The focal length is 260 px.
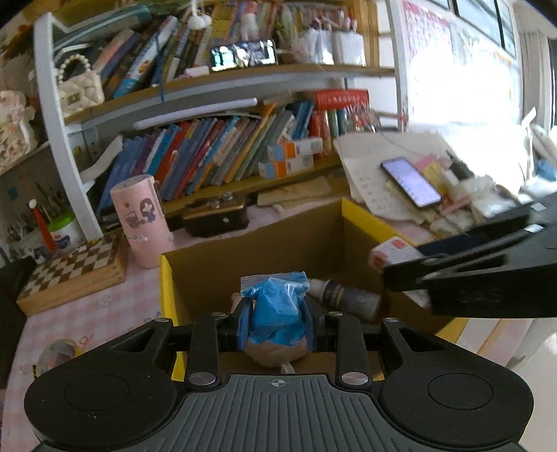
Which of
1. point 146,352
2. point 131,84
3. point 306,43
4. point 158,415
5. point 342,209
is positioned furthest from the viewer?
point 306,43

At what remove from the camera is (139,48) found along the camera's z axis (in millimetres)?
398

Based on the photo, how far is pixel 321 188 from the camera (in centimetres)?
63.8

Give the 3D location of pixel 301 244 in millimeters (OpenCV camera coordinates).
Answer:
(27, 6, 329)

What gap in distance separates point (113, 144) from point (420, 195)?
66.9 centimetres

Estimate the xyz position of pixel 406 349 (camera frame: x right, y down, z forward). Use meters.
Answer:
(0.040, 0.034, 0.070)

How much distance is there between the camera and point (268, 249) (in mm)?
313

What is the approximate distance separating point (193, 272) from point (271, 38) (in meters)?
0.62

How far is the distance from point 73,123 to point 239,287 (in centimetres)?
51.8

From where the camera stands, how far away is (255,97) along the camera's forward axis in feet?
2.19

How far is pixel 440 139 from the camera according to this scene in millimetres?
581

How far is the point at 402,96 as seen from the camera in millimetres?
663

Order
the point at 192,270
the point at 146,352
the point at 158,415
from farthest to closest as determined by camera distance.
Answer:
the point at 192,270 → the point at 146,352 → the point at 158,415

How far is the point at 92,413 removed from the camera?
38 millimetres

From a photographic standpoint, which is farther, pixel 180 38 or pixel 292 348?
pixel 180 38

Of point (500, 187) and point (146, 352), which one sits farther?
point (500, 187)

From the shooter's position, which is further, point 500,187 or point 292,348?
point 500,187

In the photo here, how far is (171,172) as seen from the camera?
0.59 m

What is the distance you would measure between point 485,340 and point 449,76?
5.173 ft

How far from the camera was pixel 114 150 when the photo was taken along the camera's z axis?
0.47 meters

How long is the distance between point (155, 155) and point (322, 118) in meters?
0.47

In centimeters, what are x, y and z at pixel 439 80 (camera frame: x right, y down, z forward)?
(89.3, -89.5, 105.7)

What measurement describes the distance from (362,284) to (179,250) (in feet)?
0.77
